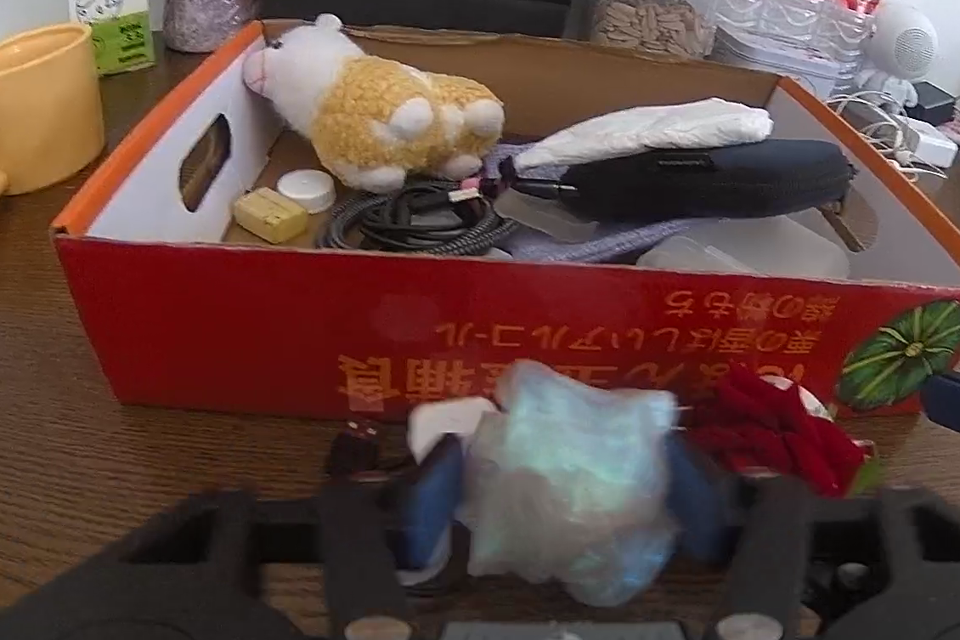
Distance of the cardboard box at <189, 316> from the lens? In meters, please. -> 0.158 meters
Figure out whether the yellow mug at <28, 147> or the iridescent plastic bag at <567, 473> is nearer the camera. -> the iridescent plastic bag
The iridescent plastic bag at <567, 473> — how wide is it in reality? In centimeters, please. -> 4.2 centimeters
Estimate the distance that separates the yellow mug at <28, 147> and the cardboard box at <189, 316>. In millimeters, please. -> 228 millimeters
